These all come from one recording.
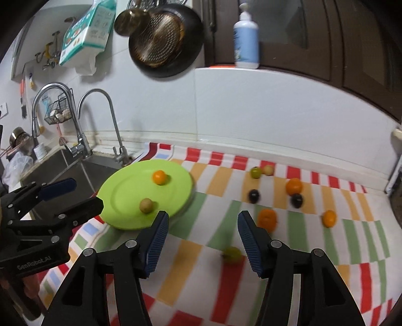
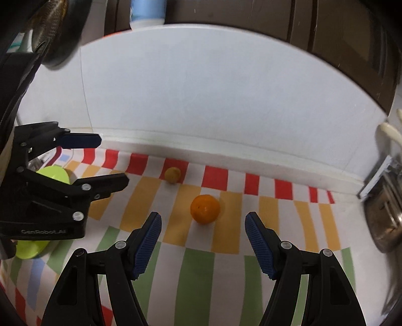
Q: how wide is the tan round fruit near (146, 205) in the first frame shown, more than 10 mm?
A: Yep.
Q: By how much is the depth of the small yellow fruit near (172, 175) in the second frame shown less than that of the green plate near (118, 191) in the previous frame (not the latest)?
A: 77 mm.
